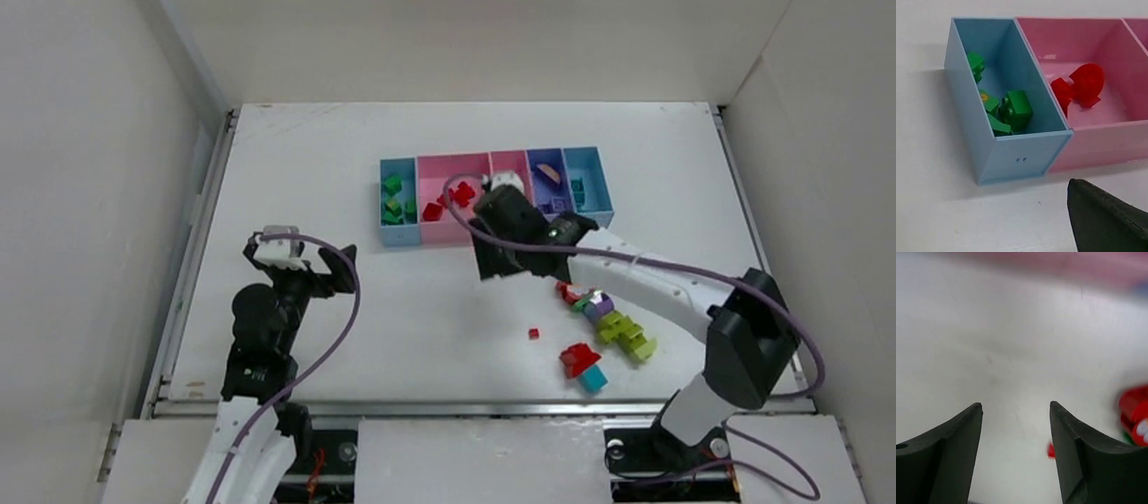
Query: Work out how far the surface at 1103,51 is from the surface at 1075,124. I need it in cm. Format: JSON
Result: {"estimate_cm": 13.0}
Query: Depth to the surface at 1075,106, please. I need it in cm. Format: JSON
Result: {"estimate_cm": 45.8}
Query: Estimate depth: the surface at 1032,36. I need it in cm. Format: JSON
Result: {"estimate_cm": 45.0}
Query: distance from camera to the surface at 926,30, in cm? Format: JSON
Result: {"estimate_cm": 47.5}
